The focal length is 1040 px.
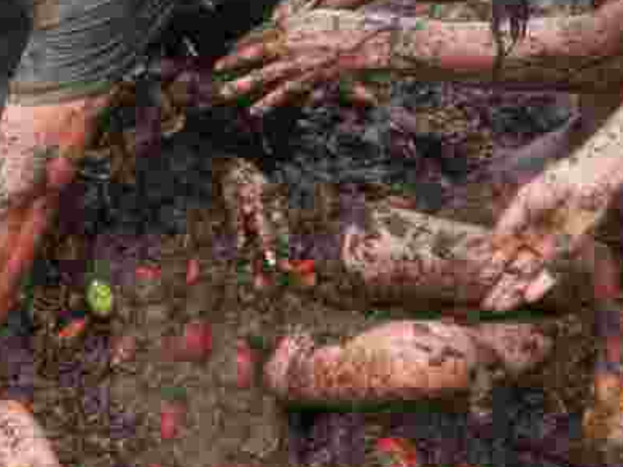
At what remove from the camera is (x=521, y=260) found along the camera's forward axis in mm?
1921

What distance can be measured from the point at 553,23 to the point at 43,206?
3.96 feet

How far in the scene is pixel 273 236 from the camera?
9.41 feet

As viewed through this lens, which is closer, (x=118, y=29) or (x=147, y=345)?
(x=118, y=29)

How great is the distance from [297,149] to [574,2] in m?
1.23

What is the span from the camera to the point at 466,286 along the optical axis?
2785 millimetres

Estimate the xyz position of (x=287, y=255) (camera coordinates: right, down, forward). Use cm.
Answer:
(-7, 6, 292)

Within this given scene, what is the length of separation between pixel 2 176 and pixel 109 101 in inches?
11.6

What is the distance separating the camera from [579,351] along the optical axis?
9.20 ft

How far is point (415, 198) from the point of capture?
3.41 m

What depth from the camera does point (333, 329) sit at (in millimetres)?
2888

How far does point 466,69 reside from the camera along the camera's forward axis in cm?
250

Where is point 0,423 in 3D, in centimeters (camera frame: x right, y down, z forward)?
(-71, 43, 230)

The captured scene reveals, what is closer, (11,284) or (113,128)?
(11,284)

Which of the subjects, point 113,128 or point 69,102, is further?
point 113,128

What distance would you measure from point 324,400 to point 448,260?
50cm

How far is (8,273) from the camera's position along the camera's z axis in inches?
90.0

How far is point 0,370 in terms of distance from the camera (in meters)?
2.57

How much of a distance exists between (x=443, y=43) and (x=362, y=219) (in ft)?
2.04

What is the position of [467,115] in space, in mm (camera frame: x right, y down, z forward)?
(511, -391, 3776)

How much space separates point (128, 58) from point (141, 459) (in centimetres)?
95
